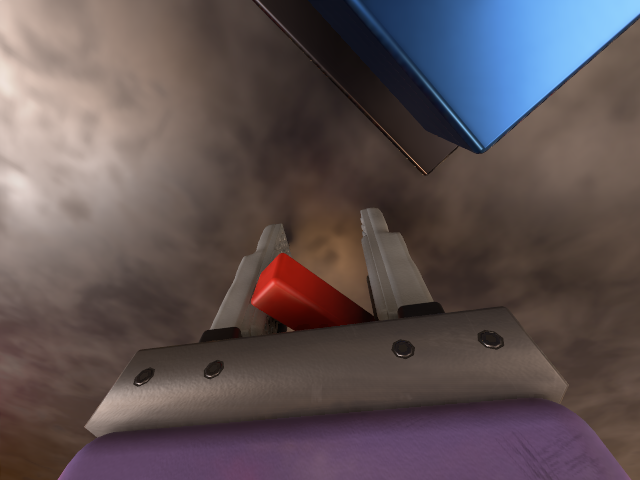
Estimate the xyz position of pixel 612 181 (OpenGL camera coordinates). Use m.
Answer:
(0.156, 0.031, -0.144)

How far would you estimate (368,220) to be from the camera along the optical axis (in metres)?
0.132

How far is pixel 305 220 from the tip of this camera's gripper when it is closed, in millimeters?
17

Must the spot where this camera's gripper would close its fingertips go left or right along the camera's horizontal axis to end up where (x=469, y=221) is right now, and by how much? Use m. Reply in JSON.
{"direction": "right", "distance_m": 0.084}

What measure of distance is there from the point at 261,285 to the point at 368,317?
0.046 metres

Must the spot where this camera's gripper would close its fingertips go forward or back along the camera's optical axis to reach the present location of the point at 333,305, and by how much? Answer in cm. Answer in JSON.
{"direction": "back", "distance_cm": 5.6}

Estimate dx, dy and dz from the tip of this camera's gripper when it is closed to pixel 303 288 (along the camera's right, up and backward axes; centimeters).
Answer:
(-0.9, -1.8, 6.2)

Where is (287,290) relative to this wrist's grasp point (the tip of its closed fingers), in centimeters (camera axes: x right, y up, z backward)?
(-1.3, -1.7, 6.7)

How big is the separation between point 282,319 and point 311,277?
0.018 metres

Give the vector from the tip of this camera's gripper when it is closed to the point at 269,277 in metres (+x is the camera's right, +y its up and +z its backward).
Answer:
(-0.020, -0.014, 0.064)

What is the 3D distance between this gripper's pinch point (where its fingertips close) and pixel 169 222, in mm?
95

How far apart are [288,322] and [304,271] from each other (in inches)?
0.74

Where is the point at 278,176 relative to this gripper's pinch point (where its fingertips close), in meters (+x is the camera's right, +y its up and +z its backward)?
(-0.026, 0.034, 0.006)

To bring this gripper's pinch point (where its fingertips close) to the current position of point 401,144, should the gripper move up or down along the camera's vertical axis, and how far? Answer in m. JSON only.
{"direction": "up", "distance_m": 0.046}

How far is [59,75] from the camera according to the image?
0.416ft

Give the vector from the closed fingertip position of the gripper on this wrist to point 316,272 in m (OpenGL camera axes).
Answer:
(-0.005, -0.023, -0.026)

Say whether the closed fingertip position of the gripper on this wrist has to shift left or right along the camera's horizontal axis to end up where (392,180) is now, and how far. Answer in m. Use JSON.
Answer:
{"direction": "right", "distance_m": 0.037}

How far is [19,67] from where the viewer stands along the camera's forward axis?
126mm

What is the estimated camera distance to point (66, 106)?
133mm

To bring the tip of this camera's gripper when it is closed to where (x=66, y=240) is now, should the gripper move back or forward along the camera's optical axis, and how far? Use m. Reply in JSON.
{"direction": "forward", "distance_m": 0.019}
